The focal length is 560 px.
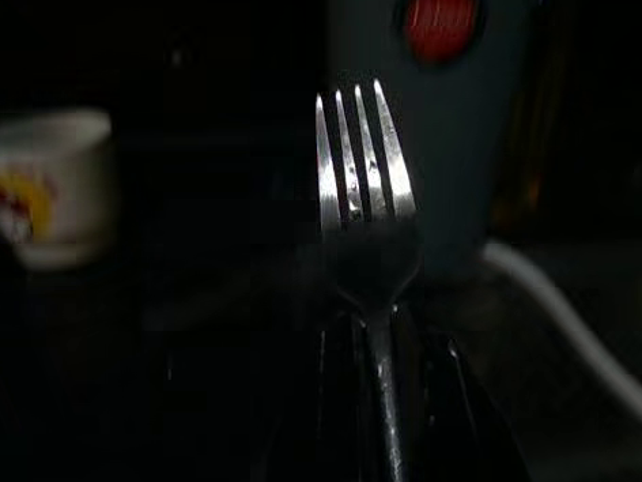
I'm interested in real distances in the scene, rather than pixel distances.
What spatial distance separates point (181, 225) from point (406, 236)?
1.035 ft

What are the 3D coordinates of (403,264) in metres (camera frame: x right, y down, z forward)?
(0.017, 0.005, 0.111)

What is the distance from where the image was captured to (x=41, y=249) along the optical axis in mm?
352

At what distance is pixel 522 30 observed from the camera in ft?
0.943

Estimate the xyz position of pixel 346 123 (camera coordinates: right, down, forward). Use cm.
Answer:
(0.6, -2.8, 13.2)

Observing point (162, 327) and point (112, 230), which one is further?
point (112, 230)

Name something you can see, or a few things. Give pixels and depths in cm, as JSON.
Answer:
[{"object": "fork", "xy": [365, 209], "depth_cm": 11.9}]

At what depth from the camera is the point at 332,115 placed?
0.440ft

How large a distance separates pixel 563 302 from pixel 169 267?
0.273 meters

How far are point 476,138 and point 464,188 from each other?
0.033 metres

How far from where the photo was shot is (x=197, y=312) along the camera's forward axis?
0.322 m

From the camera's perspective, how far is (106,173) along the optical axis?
35.9 centimetres

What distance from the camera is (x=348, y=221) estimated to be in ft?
0.390

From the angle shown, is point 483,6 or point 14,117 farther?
point 14,117

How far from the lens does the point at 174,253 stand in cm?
37.5

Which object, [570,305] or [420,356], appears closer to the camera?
[420,356]

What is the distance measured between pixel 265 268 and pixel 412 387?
277mm

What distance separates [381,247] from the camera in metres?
0.114
